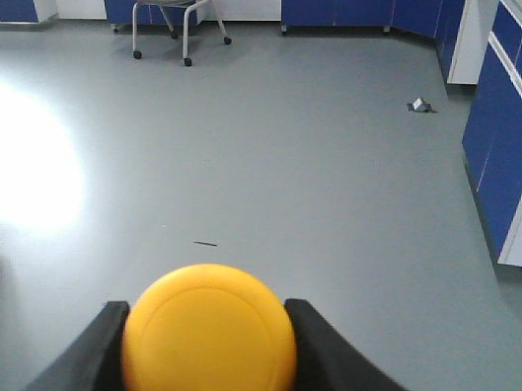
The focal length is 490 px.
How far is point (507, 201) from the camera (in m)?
1.460
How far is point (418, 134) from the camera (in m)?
2.338
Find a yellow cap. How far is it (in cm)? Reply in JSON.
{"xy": [209, 361], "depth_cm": 9.9}
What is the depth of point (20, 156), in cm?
243.4
